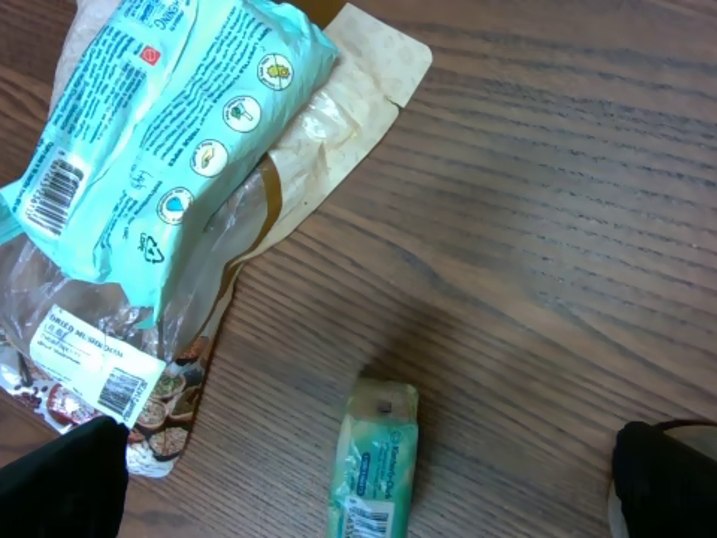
**Question:** Which object is farther from the gripper's fingertips in 3D space, the green packet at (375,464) or the barcode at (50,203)?
**Answer:** The barcode.

**Question:** In this wrist camera shot, should the white label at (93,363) be moved to the right or to the left to line up with the gripper?
**Answer:** Right.

**Question:** Down or up in the picture: which way must the green packet go to end up at the white label?
**Answer:** Up.

**Question:** Is advancing the gripper 0.03 m too little to take its fingertips up to the white label? Return a boolean.
**Answer:** True

